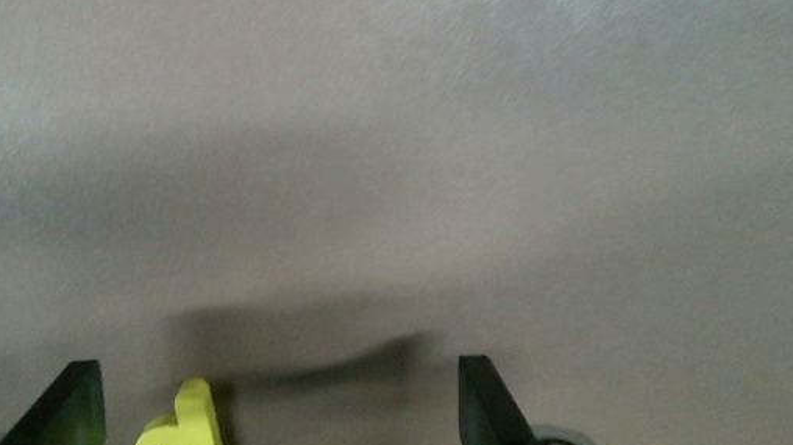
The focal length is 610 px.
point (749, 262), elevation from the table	0 millimeters
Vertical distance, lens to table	166 millimeters
